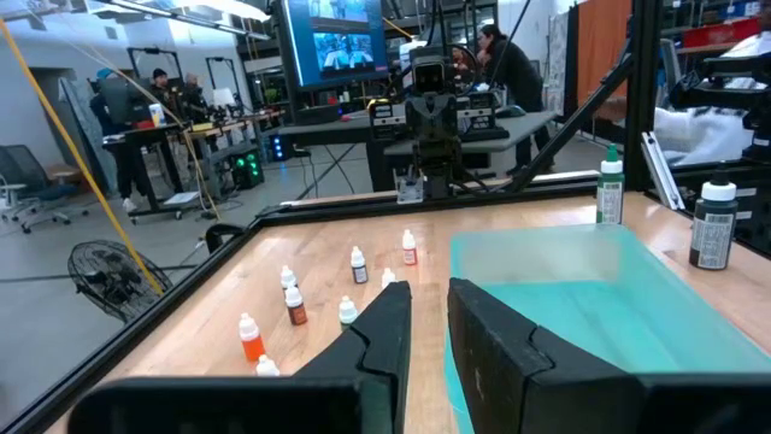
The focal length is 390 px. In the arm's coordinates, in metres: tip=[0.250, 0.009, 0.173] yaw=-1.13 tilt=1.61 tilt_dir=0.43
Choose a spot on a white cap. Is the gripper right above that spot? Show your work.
White cap: at (346, 301)
Where the gripper would land: below the picture
Error right in the picture ≈ -0.070 m
Error up in the picture ≈ 0.252 m
Picture right, in the arm's axes = (cos(yaw), sin(yaw)) = (cos(-1.13), sin(-1.13)) = (0.427, -0.904)
Picture up, in the arm's axes = (-sin(yaw), cos(yaw)) = (0.904, 0.427)
Move = error right * picture right + error up * picture up = -0.070 * (0.427, -0.904) + 0.252 * (0.904, 0.427) = (0.198, 0.171) m
New position = tip + move = (0.250, 0.009) + (0.198, 0.171) = (0.448, 0.180) m
Distance to move = sqrt(0.198^2 + 0.171^2) = 0.262 m
Lined up (within 0.02 m)? 0.262 >= 0.02, so no
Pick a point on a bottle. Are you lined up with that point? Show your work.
Bottle: at (247, 326)
Where the gripper would land: below the picture
Error right in the picture ≈ -0.169 m
Error up in the picture ≈ 0.237 m
Picture right, in the arm's axes = (cos(yaw), sin(yaw)) = (cos(-1.13), sin(-1.13)) = (0.427, -0.904)
Picture up, in the arm's axes = (-sin(yaw), cos(yaw)) = (0.904, 0.427)
Move = error right * picture right + error up * picture up = -0.169 * (0.427, -0.904) + 0.237 * (0.904, 0.427) = (0.142, 0.254) m
New position = tip + move = (0.250, 0.009) + (0.142, 0.254) = (0.392, 0.263) m
Distance to move = sqrt(0.142^2 + 0.254^2) = 0.291 m
Lined up (within 0.02 m)? 0.291 >= 0.02, so no
